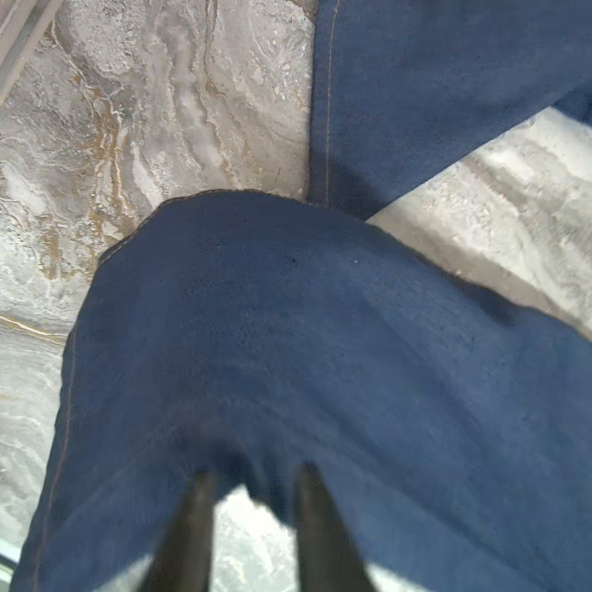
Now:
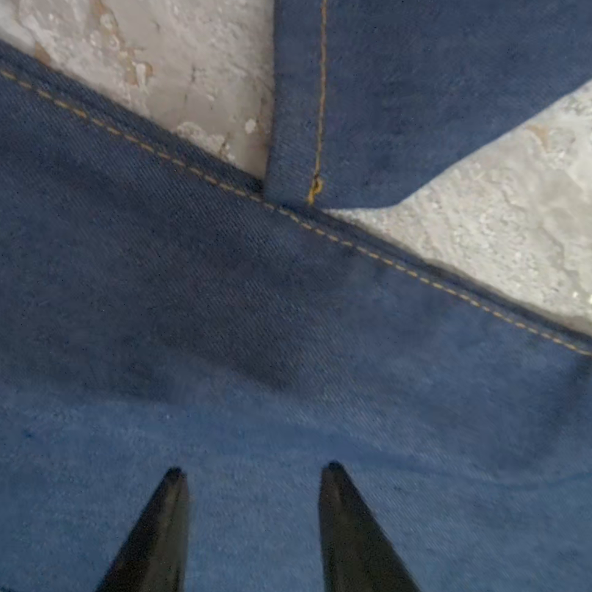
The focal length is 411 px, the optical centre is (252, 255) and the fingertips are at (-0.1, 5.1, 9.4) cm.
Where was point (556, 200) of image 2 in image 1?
[431, 225]
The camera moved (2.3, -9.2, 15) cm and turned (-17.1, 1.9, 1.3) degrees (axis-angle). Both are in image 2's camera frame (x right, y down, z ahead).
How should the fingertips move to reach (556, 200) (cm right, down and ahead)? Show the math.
Match in image 1: (431, 225)
Lens distortion: small
Without the rotation = (431, 225) rotated by (17.1, -1.9, -1.3) degrees = (425, 92)
Parallax in x = 425 - 556 = -131 px
Pixels from centre = 425 - 252 = 173 px
Depth = (focal length * move right - pixels from centre * move ahead) / parallax = (411 * 2.3 - 173 * 15) / (-131) = (945.3 - 2595) / (-131) = -1649.7 / (-131) = 12.6 cm
Right of the camera = (x - centre x) * depth / focal length = (556 - 252) * 12.6 / 411 = 9.3 cm
Down from the camera = (y - centre y) * depth / focal length = (200 - 255) * 12.6 / 411 = -1.7 cm
Offset = (right, down, depth) - fingertips = (9.3, -1.7, 12.6) - (-0.1, 5.1, 9.4) = (9.4, -6.8, 3.2) cm
Would the fingertips close on that exact spot? no
